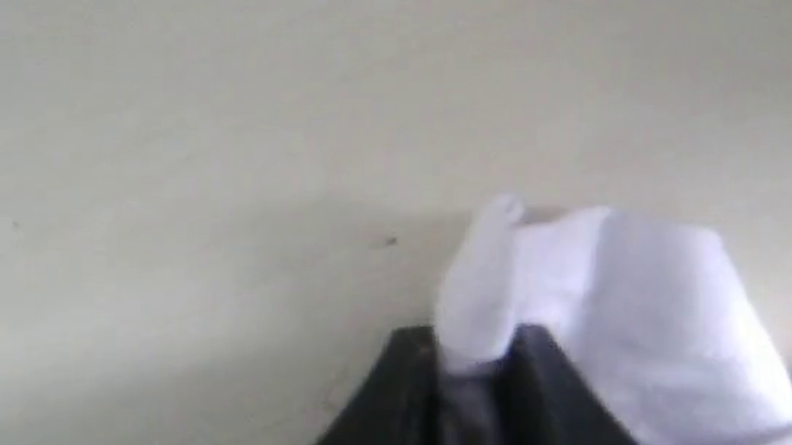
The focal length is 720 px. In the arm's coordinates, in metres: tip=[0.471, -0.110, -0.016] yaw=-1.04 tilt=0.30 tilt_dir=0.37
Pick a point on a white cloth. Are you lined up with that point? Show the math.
White cloth: pixel (489, 295)
Going straight down, the gripper lands at: (474, 380)
Offset right in the image ≈ 0.003 m
Offset up in the image ≈ 0.013 m
Image right, in the arm's axes = (cos(yaw), sin(yaw)) = (cos(-1.04), sin(-1.04)) = (0.506, -0.862)
Image up, in the arm's axes = (-sin(yaw), cos(yaw)) = (0.862, 0.506)
Move = offset right × image right + offset up × image up = 0.003 × (0.506, -0.862) + 0.013 × (0.862, 0.506) = (0.013, 0.004) m
New position = tip + move = (0.471, -0.110) + (0.013, 0.004) = (0.484, -0.106) m
Distance to move = √(0.013² + 0.004²) = 0.014 m
Lined up (within 0.02 m)? 0.014 < 0.02, so yes
